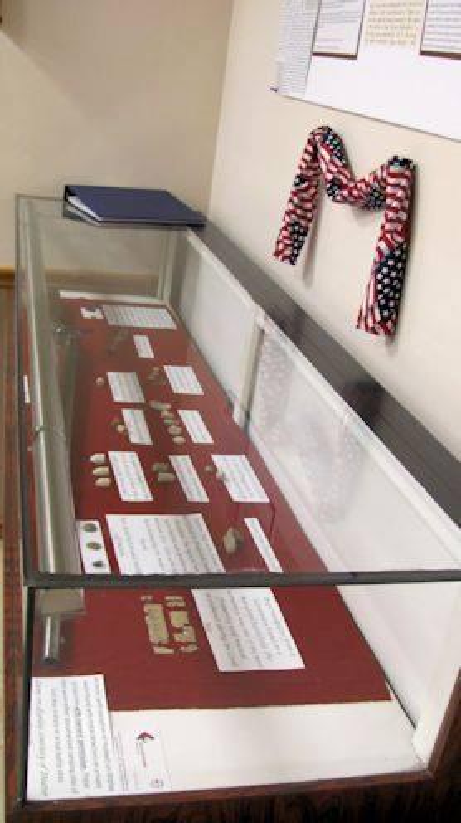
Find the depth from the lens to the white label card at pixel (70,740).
Somewhere near 165.2cm.

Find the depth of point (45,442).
Somewhere near 179.9cm.

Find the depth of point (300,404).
Somewhere near 214.4cm.

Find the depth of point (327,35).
Somewhere near 244.2cm.

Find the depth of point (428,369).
Somewhere near 202.3cm.

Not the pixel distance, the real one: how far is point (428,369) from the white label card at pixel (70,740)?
Estimated: 80.8cm.

